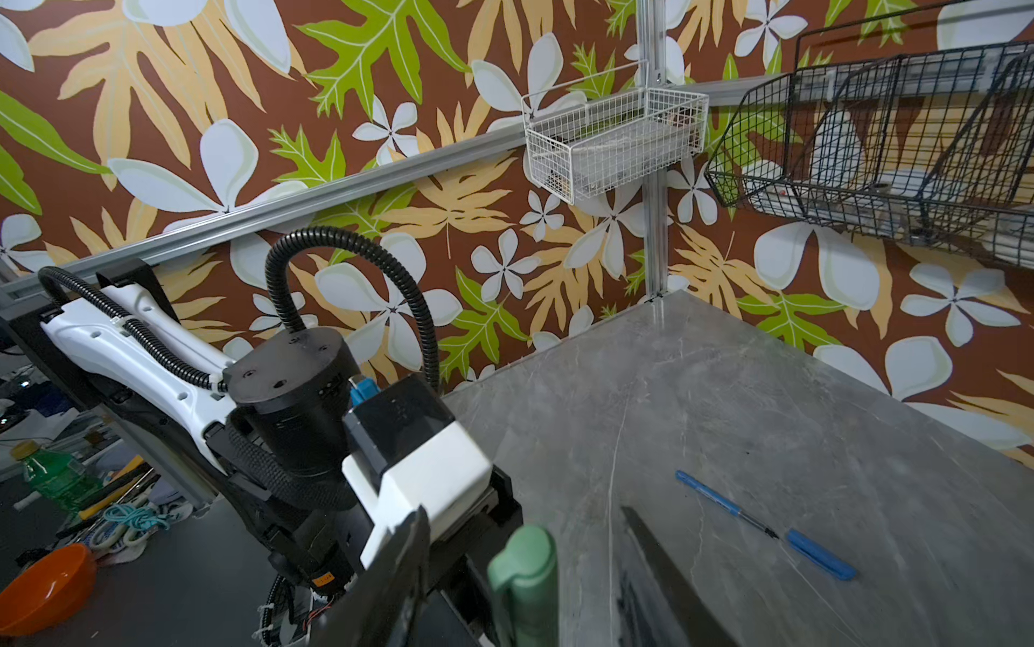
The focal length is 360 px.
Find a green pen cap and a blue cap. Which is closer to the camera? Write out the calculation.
Green pen cap: pixel (526, 576), depth ≈ 8.2 cm
Blue cap: pixel (819, 554), depth ≈ 38.5 cm
Compare the depths: 8.2 < 38.5
Closer to the camera: green pen cap
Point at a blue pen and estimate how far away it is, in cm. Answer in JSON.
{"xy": [723, 503], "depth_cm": 45.1}
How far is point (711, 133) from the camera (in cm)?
62.0
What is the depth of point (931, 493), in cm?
41.3
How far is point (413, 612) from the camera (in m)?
0.077
